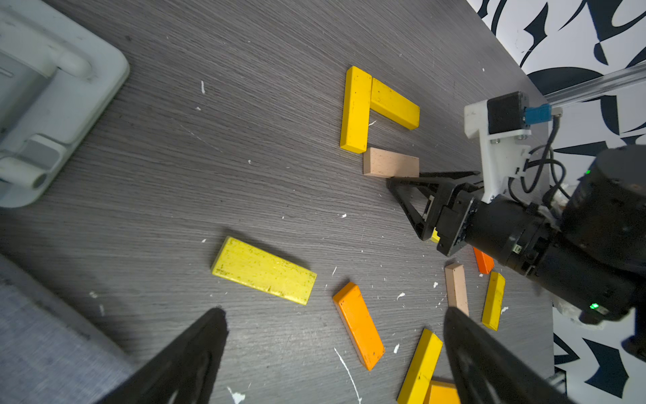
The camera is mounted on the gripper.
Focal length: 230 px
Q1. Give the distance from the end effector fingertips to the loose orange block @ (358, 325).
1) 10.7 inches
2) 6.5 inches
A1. 2

